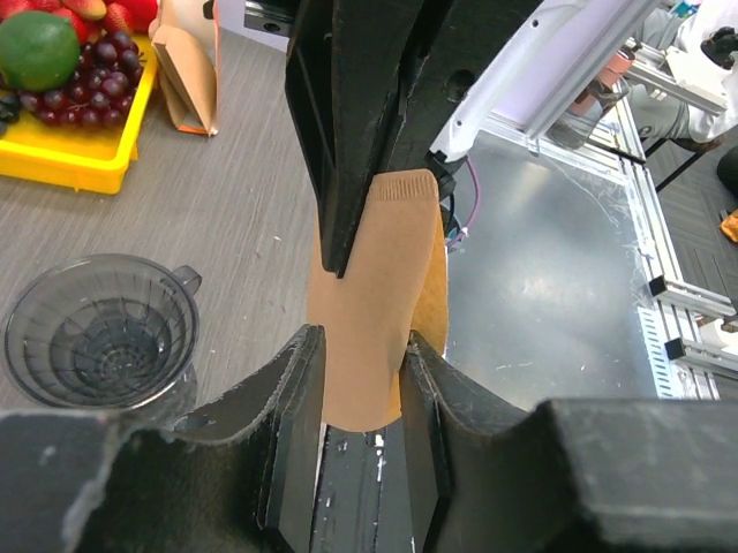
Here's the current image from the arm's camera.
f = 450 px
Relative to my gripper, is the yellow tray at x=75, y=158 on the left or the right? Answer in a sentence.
Relative to the gripper, the yellow tray at x=75, y=158 is on the left.

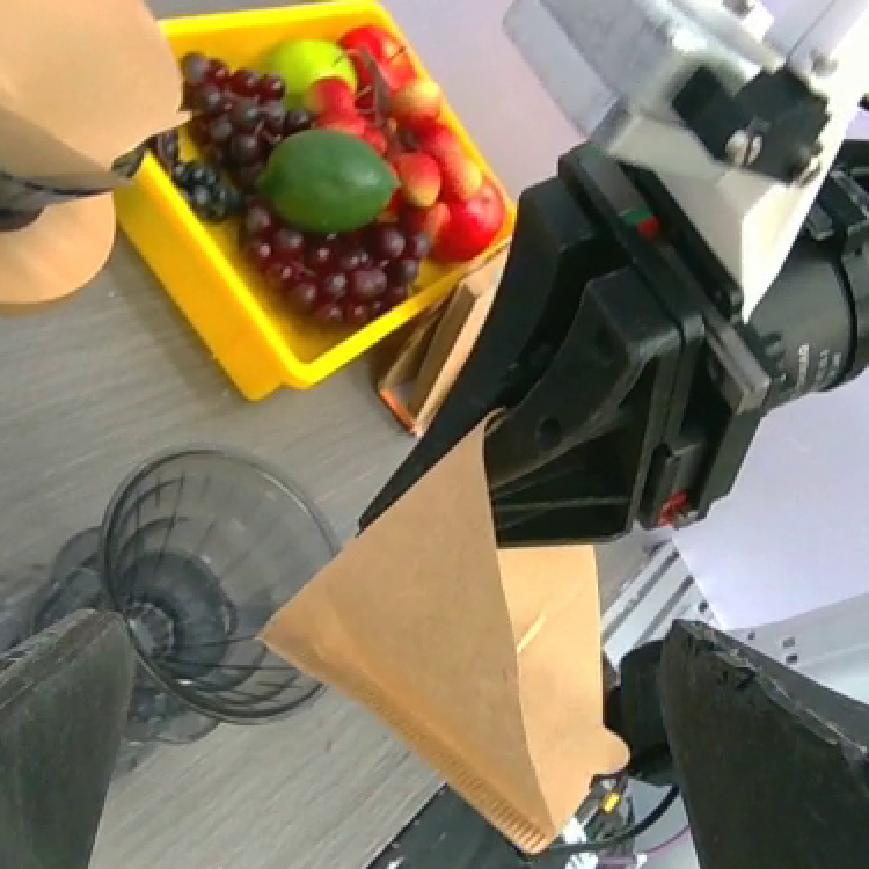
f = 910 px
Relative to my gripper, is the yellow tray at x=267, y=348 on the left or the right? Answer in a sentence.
Relative to the gripper, the yellow tray at x=267, y=348 is on the left.

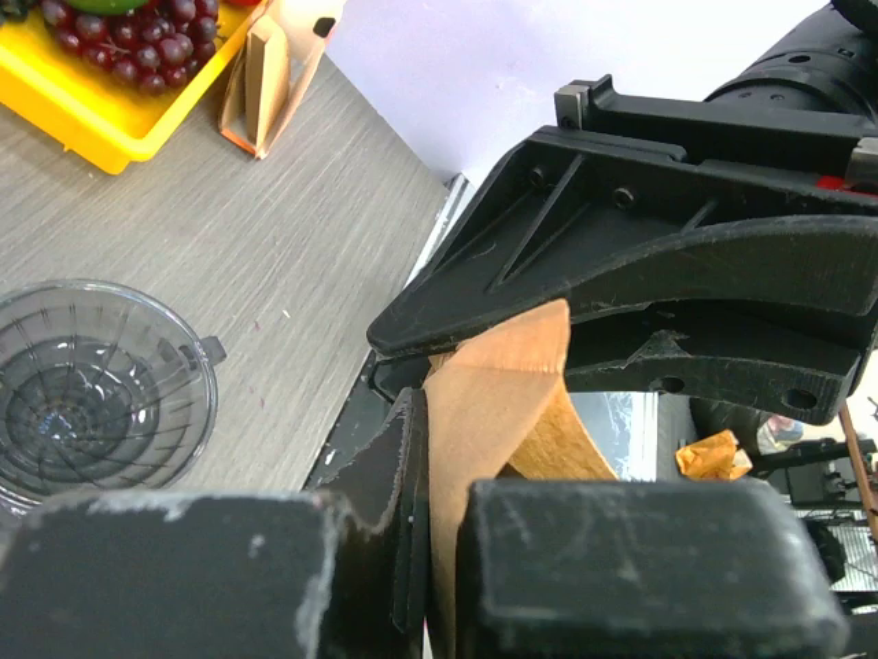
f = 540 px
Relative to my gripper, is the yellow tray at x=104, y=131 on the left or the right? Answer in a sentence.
Relative to the gripper, the yellow tray at x=104, y=131 is on the left.

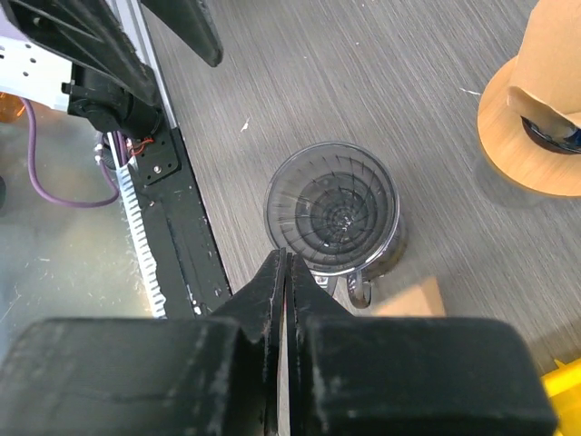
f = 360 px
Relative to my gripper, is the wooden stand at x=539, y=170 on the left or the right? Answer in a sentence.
Relative to the gripper, the wooden stand at x=539, y=170 is on the right.

